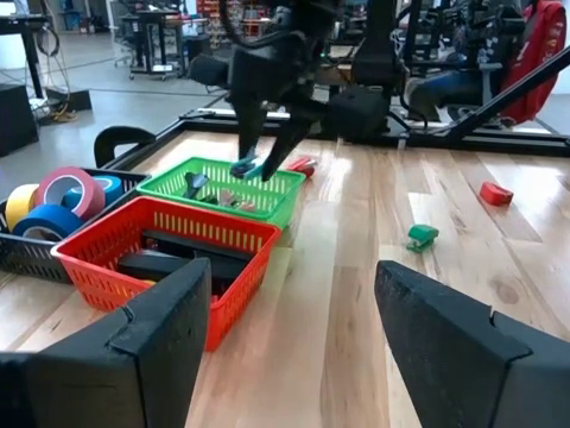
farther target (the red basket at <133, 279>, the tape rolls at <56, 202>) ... The tape rolls
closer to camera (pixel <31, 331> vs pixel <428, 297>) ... Pixel <428, 297>
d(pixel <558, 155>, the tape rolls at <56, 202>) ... 74.8 centimeters
